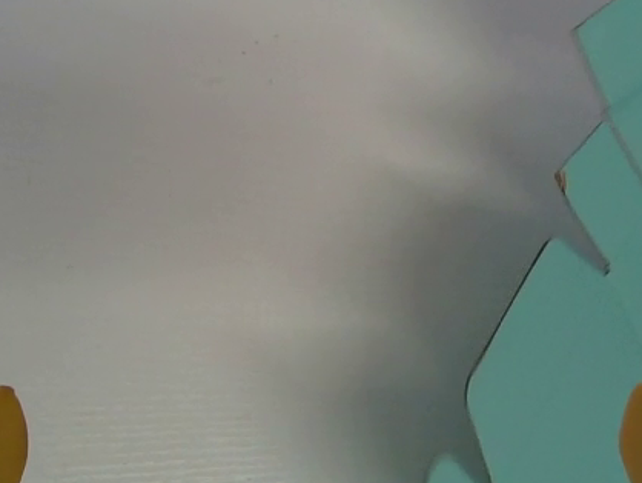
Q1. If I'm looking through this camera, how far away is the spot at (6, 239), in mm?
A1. ~207 millimeters

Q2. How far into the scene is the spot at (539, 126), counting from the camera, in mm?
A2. ~334 millimeters

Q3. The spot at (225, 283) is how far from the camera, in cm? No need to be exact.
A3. ~24 centimeters

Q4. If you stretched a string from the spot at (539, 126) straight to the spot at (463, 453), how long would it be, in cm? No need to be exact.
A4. ~18 centimeters

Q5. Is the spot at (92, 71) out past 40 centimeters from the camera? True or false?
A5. False

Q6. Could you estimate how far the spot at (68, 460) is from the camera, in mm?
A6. ~202 millimeters

